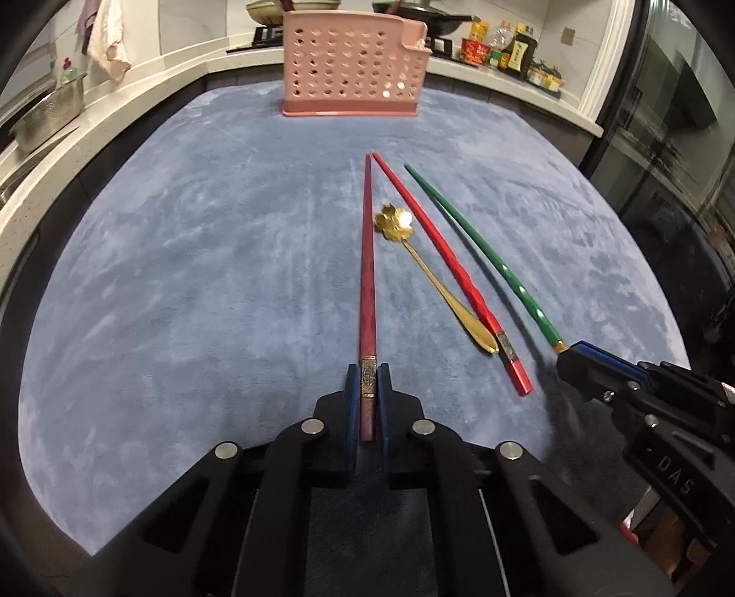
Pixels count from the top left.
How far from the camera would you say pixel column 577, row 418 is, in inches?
about 5.0 inches
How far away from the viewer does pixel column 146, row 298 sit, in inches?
about 5.5 inches
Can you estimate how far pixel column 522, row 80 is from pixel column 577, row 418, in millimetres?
about 1249 millimetres
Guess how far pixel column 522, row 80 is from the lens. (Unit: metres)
about 0.760 metres
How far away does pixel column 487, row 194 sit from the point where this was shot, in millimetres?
about 239 millimetres
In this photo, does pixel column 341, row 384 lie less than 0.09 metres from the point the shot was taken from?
no
